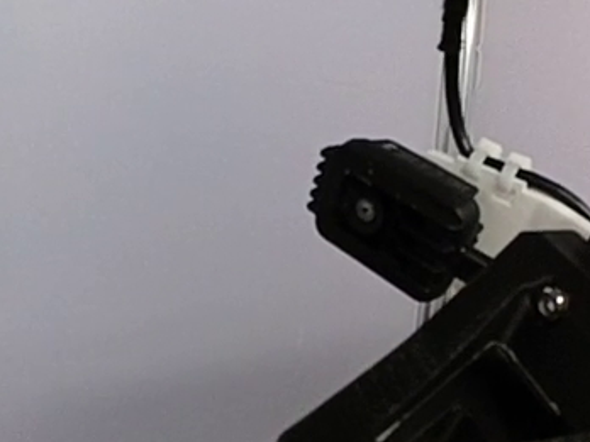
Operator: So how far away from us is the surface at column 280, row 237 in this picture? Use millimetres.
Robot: 602 millimetres
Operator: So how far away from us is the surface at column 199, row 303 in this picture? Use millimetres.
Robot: 558 millimetres
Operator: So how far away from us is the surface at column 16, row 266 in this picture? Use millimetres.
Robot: 451 millimetres
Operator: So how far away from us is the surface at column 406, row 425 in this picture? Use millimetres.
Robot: 94 millimetres
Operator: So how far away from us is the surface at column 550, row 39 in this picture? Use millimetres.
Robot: 607 millimetres
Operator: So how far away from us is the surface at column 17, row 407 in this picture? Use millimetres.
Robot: 461 millimetres
